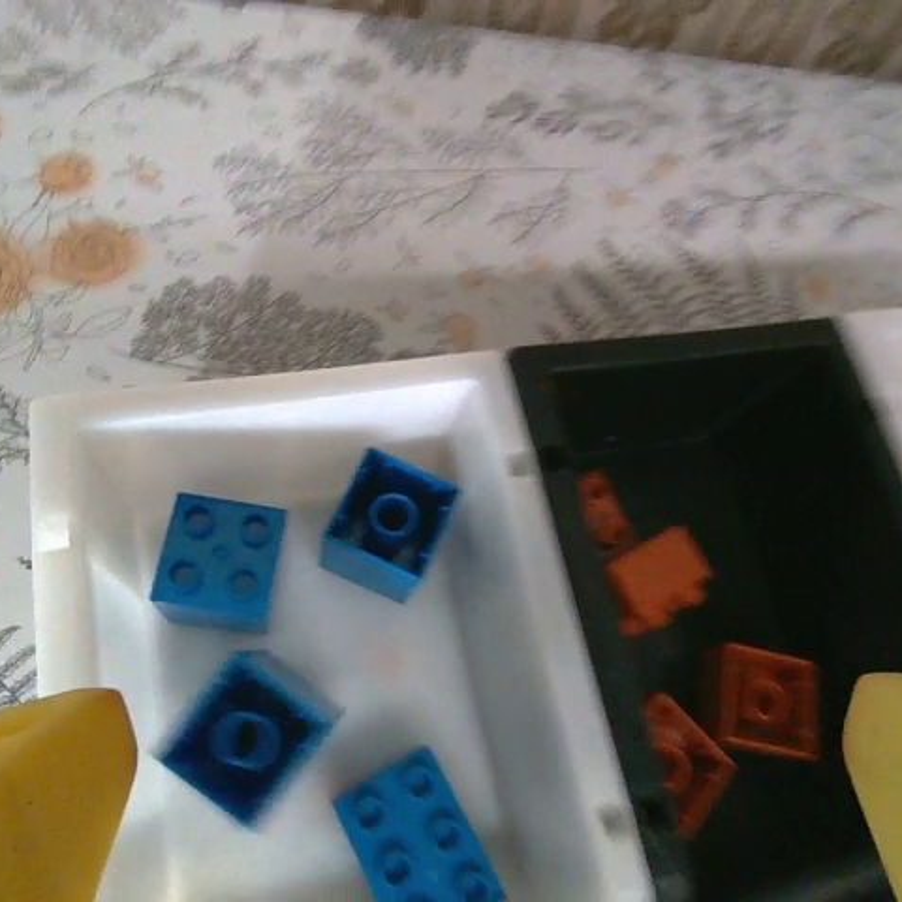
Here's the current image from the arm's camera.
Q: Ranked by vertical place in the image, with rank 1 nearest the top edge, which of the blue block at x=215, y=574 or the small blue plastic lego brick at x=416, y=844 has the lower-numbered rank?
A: the blue block
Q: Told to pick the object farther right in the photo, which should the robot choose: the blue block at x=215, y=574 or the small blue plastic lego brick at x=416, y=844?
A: the small blue plastic lego brick
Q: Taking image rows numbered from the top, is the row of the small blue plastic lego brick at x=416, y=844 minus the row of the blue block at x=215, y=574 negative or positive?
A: positive
